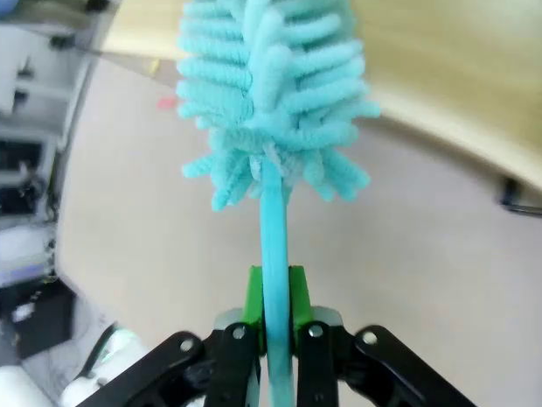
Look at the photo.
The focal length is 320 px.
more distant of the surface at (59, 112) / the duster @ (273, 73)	The surface at (59, 112)
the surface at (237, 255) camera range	385mm
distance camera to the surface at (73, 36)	1648mm
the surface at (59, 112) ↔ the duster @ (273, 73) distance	2119mm
